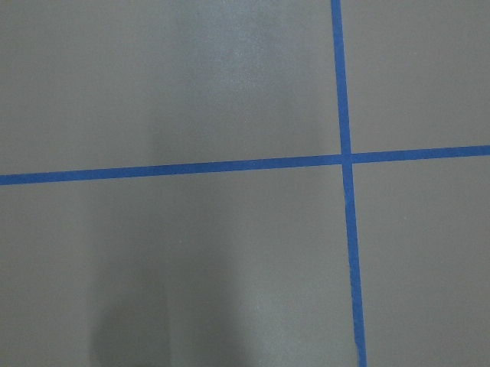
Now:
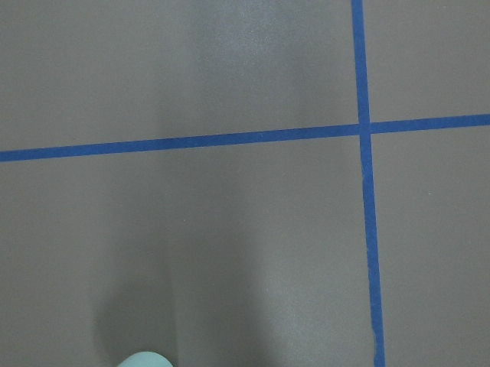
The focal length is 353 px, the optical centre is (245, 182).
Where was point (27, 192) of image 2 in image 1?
[31, 213]
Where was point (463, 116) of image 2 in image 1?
[433, 149]
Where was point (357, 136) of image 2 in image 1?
[340, 165]
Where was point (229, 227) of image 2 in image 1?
[222, 248]
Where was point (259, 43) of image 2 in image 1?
[252, 80]
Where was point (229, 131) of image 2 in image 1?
[223, 159]
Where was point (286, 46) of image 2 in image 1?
[276, 84]
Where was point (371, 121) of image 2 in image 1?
[352, 152]
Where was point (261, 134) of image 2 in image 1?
[253, 162]
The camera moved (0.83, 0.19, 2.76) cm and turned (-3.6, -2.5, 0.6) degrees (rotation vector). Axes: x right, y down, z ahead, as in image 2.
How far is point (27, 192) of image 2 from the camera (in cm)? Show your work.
In image 1: (31, 213)
Lens distortion: small
Without the rotation = (31, 213) rotated by (3.6, 2.5, -0.6) degrees = (52, 192)
Disparity in x = 52 - 27 = 25 px
Pixels from centre = 52 - 245 = -193 px
Depth = (focal length * move right - pixels from centre * move ahead) / disparity = (353 * 0.83 - (-193) * 2.76) / 25 = (292.99 - (-532.68)) / 25 = 825.67 / 25 = 33.0 cm
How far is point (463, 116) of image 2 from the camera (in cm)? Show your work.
In image 1: (433, 149)
Lens distortion: small
Without the rotation = (433, 149) rotated by (3.6, 2.5, -0.6) degrees = (454, 123)
Disparity in x = 454 - 463 = -9 px, too small to triangulate
Depth ~ 31.4 cm
